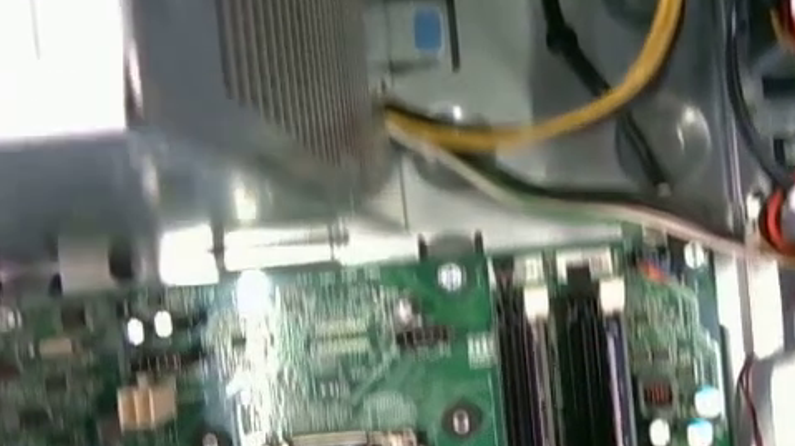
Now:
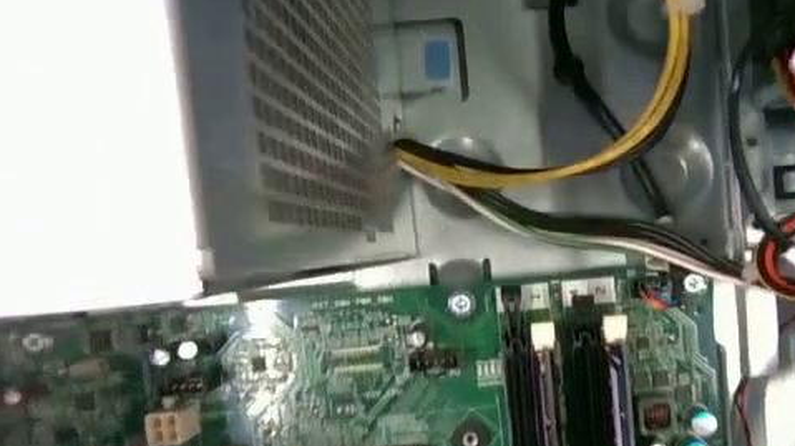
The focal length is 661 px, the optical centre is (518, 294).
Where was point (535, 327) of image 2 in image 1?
[528, 295]
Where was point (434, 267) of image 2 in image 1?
[423, 242]
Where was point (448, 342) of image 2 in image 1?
[438, 317]
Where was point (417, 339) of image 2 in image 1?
[404, 311]
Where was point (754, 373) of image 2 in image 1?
[758, 355]
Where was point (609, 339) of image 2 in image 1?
[607, 309]
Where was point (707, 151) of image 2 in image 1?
[704, 121]
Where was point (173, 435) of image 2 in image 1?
[147, 416]
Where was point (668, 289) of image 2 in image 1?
[666, 263]
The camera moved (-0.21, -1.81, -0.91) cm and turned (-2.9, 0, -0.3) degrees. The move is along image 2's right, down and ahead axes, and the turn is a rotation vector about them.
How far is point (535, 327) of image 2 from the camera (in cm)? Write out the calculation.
Match in image 1: (528, 295)
Lens distortion: small
Without the rotation = (528, 295) rotated by (2.9, 0, 0.3) degrees = (528, 262)
Disparity in y = 262 − 327 = -65 px
Pixels from centre = 262 − 294 = -32 px
Depth = (focal length × move down − pixels from centre × move ahead) / disparity = (661 × (-1.81) − (-32) × (-0.91)) / (-65) = (-1196.41 − 29.12) / (-65) = -1225.53 / (-65) = 18.9 cm
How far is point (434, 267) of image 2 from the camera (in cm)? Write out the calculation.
Match in image 1: (423, 242)
Lens distortion: small
Without the rotation = (423, 242) rotated by (2.9, 0, 0.3) degrees = (423, 208)
Disparity in y = 208 − 267 = -59 px
Pixels from centre = 208 − 294 = -86 px
Depth = (focal length × move down − pixels from centre × move ahead) / disparity = (661 × (-1.81) − (-86) × (-0.91)) / (-59) = (-1196.41 − 78.26) / (-59) = -1274.67 / (-59) = 21.6 cm
